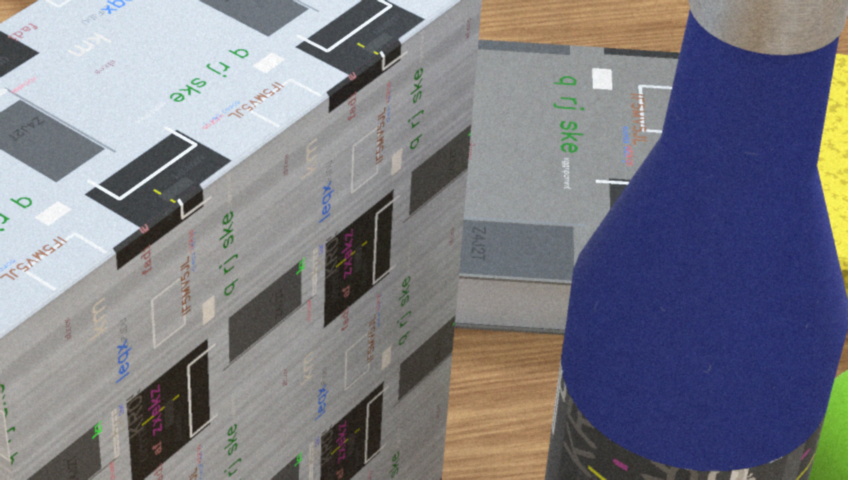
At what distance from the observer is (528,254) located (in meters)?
0.619

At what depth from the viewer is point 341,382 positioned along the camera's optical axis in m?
0.461

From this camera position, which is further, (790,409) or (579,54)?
(579,54)

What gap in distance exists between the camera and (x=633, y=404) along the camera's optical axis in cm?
42.8

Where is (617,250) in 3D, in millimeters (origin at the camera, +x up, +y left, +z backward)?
(-2, -40, -423)

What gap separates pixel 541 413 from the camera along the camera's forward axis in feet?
1.972

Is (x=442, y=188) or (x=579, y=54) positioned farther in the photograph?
(x=579, y=54)

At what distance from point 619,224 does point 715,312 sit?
28 millimetres

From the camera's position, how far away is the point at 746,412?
0.422 meters

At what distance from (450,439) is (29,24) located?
22.5 centimetres

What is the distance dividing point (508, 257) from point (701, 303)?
0.686ft

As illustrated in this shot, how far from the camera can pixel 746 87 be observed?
385 mm

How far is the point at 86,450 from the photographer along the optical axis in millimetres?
385

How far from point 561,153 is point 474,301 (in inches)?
2.58

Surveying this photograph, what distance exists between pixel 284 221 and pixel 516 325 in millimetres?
228

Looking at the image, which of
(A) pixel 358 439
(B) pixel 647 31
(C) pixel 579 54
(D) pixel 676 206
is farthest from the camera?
(B) pixel 647 31

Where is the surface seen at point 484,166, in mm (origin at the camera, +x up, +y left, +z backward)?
(23, -19, -649)

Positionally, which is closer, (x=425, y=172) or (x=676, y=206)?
(x=676, y=206)

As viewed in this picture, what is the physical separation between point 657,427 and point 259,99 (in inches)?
4.31

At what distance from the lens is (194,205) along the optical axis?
37.7cm

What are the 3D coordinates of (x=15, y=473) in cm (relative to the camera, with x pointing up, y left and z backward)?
(-4.2, 7.4, -36.9)

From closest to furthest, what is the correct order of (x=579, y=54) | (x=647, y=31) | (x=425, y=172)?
1. (x=425, y=172)
2. (x=579, y=54)
3. (x=647, y=31)

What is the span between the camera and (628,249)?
41.9cm
